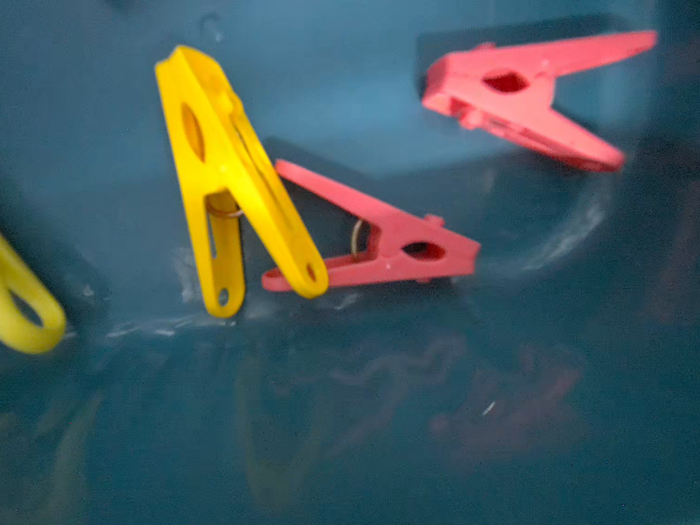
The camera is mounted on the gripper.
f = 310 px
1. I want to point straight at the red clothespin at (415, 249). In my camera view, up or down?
Up.
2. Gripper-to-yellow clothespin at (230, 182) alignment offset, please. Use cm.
Left by 2.0 cm / up by 7.4 cm.
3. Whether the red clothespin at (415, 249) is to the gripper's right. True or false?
True.
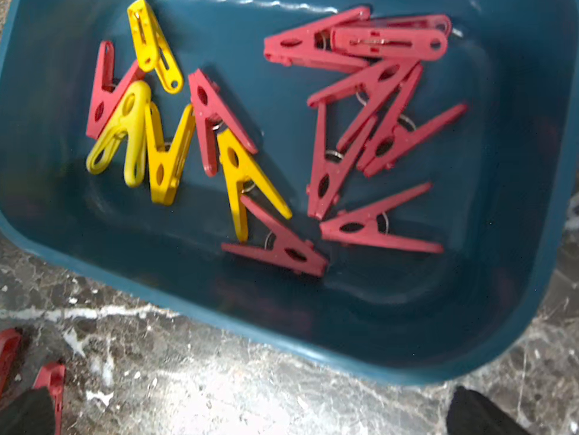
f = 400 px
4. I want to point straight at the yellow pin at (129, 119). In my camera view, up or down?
Up.
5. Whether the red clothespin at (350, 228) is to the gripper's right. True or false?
True.
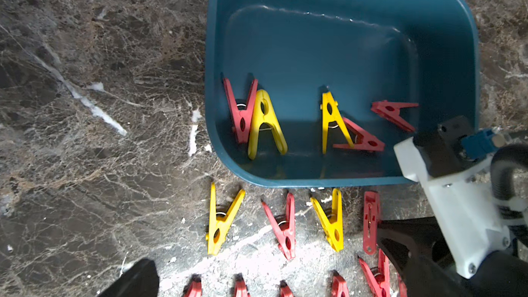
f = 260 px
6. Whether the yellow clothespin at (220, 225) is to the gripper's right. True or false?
False.
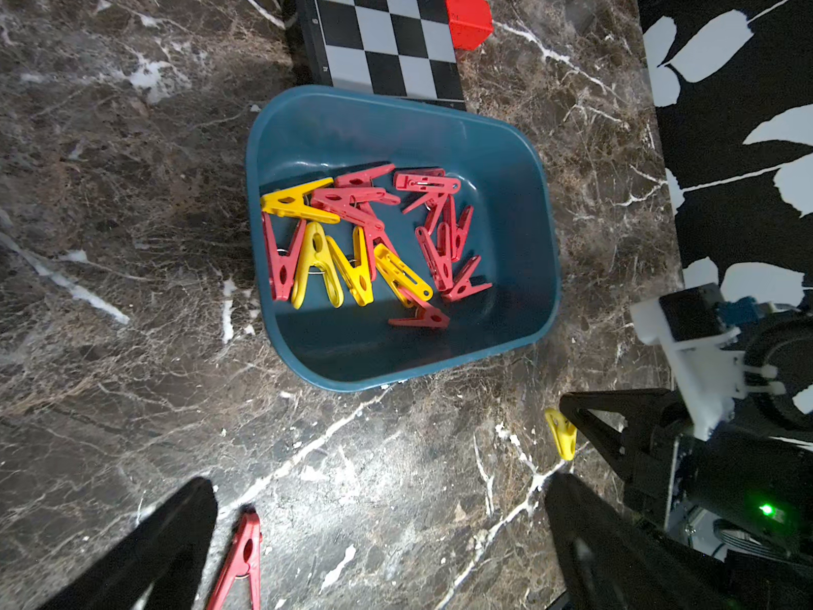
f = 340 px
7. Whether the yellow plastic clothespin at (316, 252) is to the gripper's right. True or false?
False.
